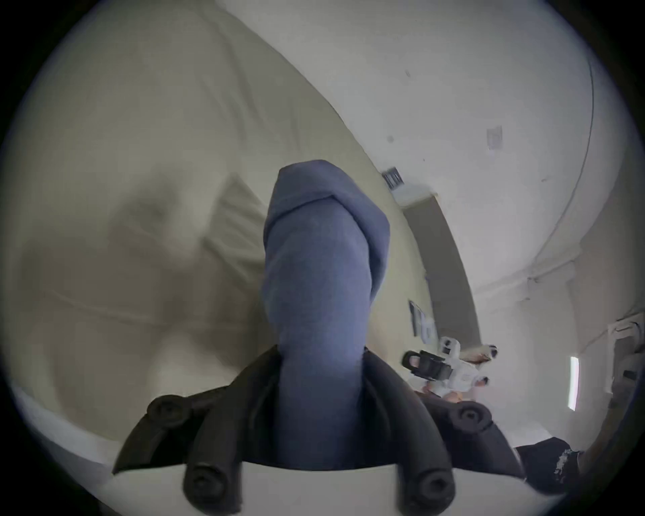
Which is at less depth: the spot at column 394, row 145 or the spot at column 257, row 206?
The spot at column 257, row 206.
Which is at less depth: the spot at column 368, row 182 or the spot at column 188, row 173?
The spot at column 188, row 173.
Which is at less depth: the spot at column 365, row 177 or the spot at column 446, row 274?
The spot at column 365, row 177.
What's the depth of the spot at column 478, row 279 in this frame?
324 centimeters.
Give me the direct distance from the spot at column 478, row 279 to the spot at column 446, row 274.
341 centimeters.
